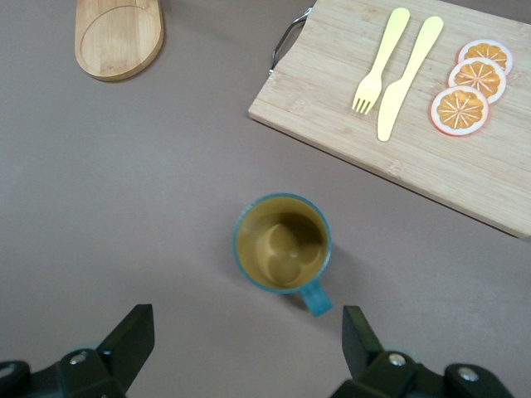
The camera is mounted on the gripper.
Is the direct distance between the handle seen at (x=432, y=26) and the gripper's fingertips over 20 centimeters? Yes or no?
yes
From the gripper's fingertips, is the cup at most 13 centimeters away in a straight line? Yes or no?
no
